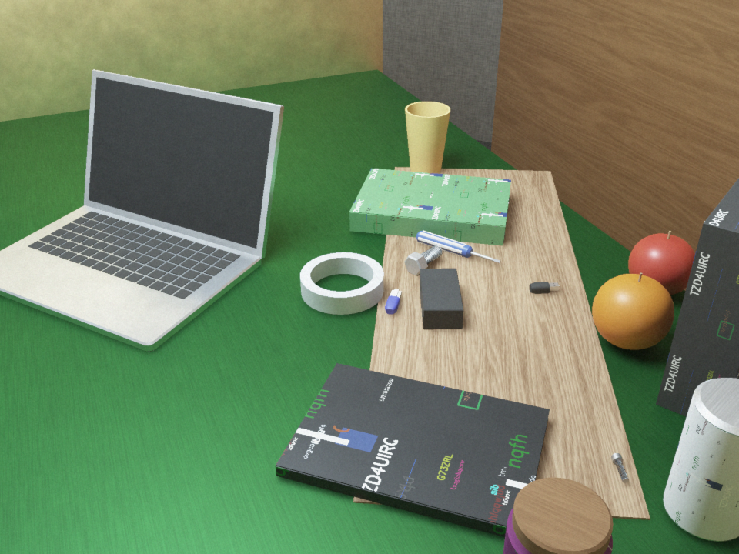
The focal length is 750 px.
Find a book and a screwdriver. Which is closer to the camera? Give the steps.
Book: pixel (417, 447), depth ≈ 67.7 cm
Screwdriver: pixel (449, 245), depth ≈ 97.7 cm
Compare the depths: 67.7 < 97.7
Closer: book
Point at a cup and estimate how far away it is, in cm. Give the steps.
Pixel: (426, 135)
Edge pixels: (407, 135), (445, 138)
Apparent span = √((445 − 407)² + (138 − 135)²) = 38 px
True span ≈ 5.8 cm
Distance = focal length × true span / apparent span = 750 × 5.8 / 38 = 114.5 cm
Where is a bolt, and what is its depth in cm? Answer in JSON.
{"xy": [620, 466], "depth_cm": 66.3}
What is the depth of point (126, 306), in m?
0.873
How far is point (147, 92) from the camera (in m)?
1.004
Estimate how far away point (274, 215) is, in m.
1.082
